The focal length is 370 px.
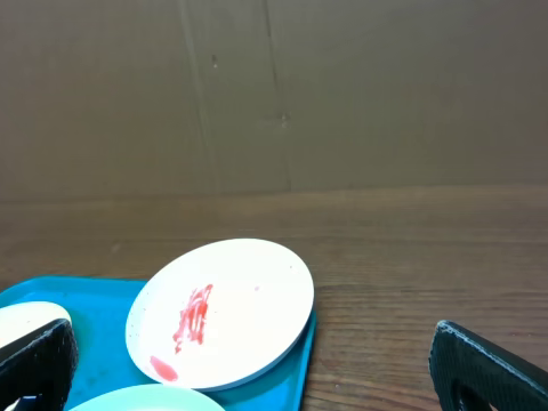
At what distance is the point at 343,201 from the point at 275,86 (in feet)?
0.694

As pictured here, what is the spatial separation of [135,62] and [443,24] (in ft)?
1.594

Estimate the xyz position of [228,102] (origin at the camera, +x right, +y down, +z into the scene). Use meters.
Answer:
(-0.077, -0.174, 0.621)

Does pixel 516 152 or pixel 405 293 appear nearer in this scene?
pixel 405 293

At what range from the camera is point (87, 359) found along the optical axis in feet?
1.147

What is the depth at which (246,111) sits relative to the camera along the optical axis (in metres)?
0.620

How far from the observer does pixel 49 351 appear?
8.1 centimetres

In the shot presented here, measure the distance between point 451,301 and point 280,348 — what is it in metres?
0.173

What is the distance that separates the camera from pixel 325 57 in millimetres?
555

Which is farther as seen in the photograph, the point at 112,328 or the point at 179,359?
the point at 112,328

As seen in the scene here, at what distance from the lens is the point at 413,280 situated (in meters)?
0.395

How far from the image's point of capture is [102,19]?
24.24 inches

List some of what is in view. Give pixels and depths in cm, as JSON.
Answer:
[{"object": "white plate", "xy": [222, 314], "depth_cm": 36.5}]

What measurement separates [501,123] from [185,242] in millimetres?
481

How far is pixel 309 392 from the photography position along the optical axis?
290mm

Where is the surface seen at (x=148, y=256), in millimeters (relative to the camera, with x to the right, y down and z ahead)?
(-180, 73, 523)

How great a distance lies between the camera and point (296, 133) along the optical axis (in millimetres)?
614

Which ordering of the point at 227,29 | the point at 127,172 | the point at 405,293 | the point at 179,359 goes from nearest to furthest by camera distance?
1. the point at 179,359
2. the point at 405,293
3. the point at 227,29
4. the point at 127,172
